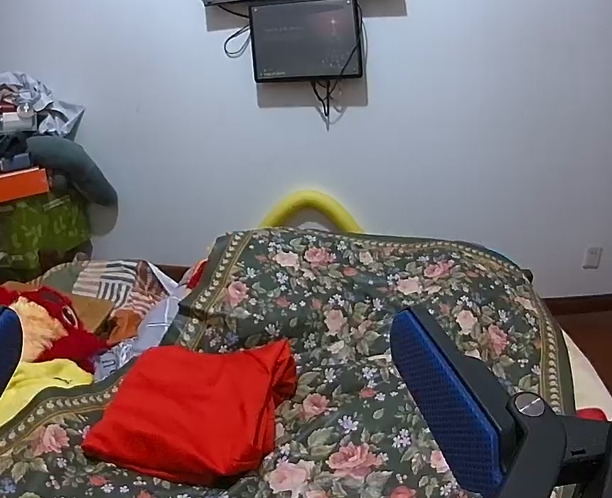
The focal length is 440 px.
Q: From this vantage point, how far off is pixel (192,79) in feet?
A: 5.1 ft
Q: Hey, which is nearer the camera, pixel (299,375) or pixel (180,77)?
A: pixel (299,375)
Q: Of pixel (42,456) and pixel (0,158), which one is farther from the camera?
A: pixel (0,158)
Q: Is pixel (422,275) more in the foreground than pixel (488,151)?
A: yep
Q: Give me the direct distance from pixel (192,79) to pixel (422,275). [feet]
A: 3.9 ft
